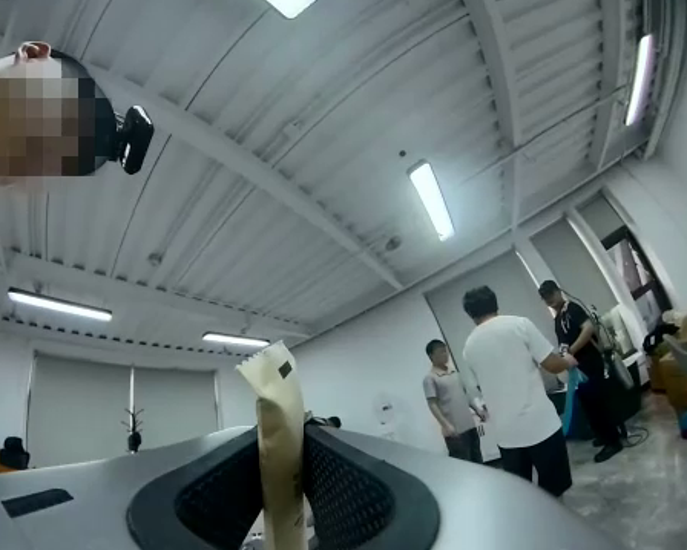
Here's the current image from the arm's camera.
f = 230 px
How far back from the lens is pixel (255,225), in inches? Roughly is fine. 80 in
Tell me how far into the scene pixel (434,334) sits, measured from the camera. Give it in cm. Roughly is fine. 342 cm
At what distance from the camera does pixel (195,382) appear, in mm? 3637 mm
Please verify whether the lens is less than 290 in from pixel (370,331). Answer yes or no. yes
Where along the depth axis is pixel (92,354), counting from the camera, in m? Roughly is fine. 2.22 m
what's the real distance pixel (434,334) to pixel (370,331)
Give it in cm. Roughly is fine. 105 cm
